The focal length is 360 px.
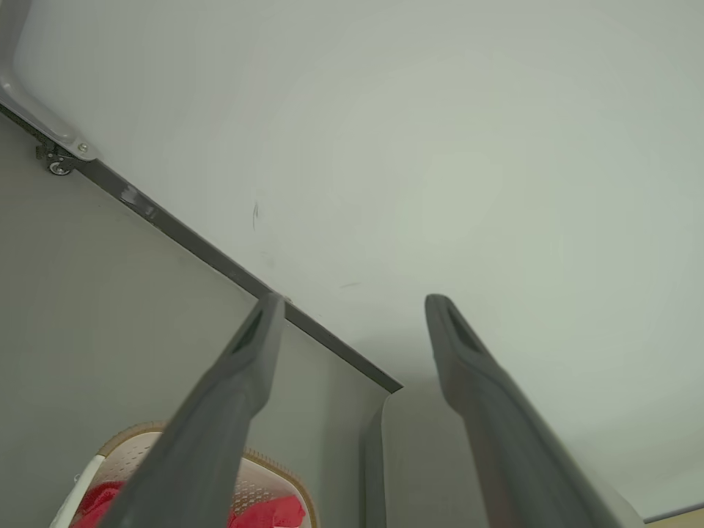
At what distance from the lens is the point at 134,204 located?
0.750 m

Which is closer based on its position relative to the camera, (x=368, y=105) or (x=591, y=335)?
(x=368, y=105)

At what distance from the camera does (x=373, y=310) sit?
0.897 metres

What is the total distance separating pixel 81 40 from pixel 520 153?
31.28 inches

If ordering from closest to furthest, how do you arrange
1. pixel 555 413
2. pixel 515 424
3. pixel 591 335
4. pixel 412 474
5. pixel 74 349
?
pixel 515 424 < pixel 74 349 < pixel 412 474 < pixel 591 335 < pixel 555 413

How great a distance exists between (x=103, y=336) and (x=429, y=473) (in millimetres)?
598

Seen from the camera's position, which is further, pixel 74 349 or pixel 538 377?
pixel 538 377

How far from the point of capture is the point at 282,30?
1.931 feet

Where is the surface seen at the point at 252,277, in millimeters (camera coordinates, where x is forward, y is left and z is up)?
(856, 237, -33)

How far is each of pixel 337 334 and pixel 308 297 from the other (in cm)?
14.6

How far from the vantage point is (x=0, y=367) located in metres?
0.440

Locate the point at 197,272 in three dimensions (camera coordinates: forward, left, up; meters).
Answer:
(0.795, 0.343, -0.019)

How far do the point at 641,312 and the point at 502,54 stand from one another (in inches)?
28.00

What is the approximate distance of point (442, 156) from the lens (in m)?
0.683

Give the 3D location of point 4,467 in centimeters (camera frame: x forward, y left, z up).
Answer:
(38.7, 40.5, -23.6)

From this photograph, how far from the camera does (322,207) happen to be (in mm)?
751

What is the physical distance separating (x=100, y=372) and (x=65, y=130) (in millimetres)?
445

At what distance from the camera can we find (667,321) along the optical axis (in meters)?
0.849

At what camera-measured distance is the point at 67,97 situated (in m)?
0.644

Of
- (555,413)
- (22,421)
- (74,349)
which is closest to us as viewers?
(22,421)

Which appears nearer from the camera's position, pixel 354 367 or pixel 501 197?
pixel 501 197

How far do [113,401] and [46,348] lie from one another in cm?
11.8

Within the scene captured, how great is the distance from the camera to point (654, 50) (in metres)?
0.547
